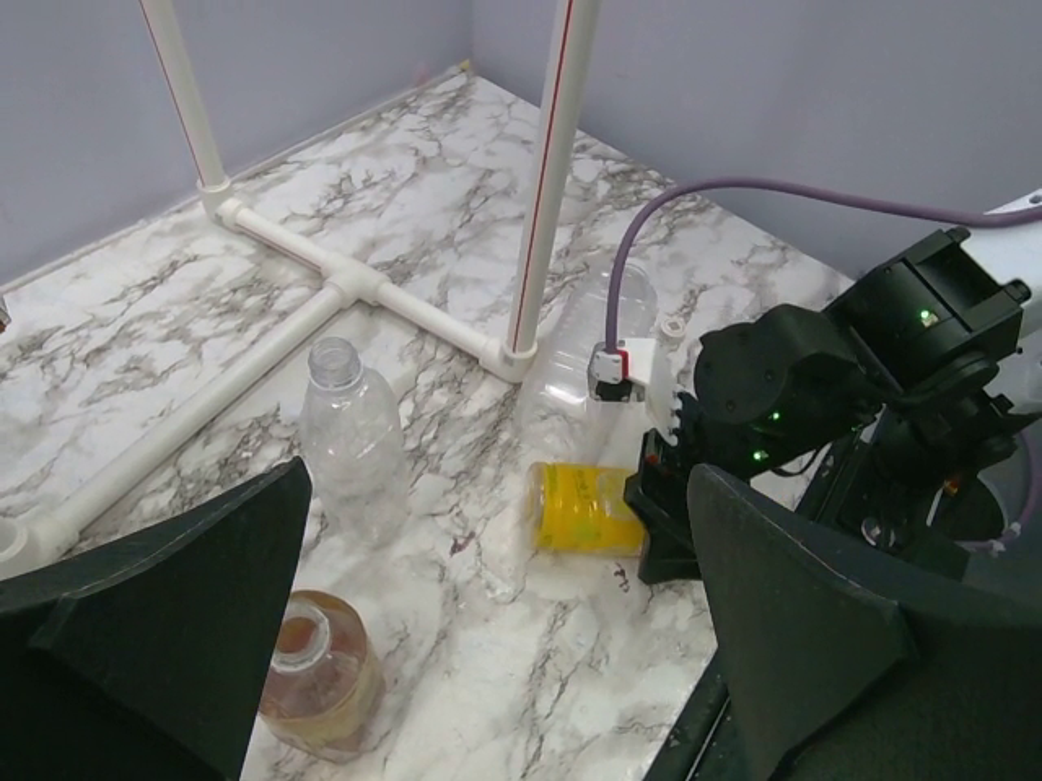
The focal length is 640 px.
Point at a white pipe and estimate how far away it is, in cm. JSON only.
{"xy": [562, 137], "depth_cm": 41.0}
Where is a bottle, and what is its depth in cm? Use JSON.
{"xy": [352, 446], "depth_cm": 38.5}
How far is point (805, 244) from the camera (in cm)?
85.5
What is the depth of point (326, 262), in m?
0.649
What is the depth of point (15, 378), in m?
0.552
